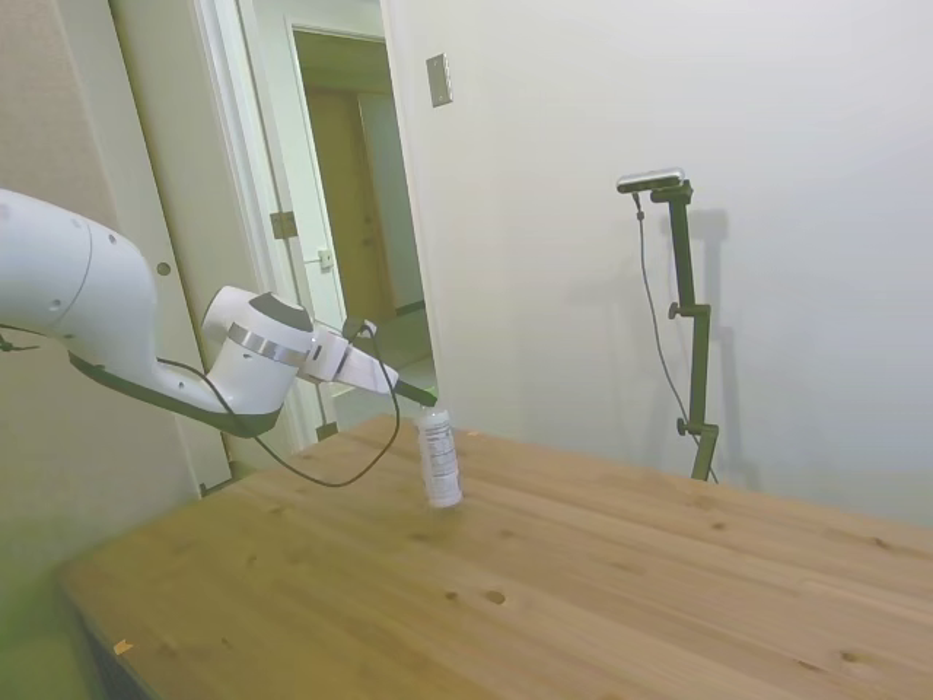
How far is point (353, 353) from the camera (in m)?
0.78
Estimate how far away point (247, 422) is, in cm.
69.0
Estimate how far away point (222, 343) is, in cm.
77.0
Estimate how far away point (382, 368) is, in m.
0.79
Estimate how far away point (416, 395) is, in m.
0.89
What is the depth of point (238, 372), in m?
0.69
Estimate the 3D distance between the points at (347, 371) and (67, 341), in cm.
32.5
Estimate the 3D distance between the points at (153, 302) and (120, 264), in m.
0.05
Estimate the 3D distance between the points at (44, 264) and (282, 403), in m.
0.32
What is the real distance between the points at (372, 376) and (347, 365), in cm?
3.7
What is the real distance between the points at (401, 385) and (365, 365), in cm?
10.7
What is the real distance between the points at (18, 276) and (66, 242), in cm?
4.5
